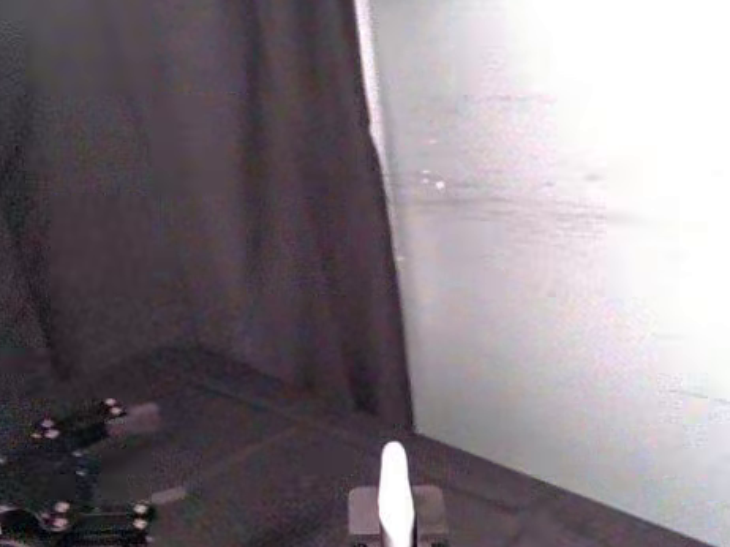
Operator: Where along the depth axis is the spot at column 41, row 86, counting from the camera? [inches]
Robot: Around 28.1 in.
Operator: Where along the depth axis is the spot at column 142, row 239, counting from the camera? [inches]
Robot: Around 32.2 in.
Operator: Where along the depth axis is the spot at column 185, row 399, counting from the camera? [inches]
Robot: Around 28.0 in.
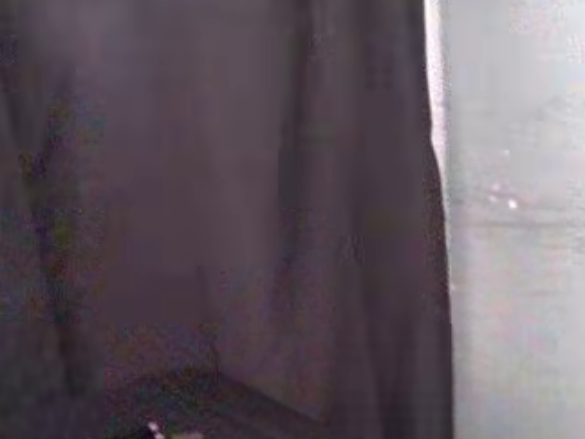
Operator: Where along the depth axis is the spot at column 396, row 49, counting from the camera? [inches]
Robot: Around 34.3 in.
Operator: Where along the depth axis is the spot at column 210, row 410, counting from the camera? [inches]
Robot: Around 30.1 in.
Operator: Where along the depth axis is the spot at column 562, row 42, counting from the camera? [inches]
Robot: Around 30.6 in.
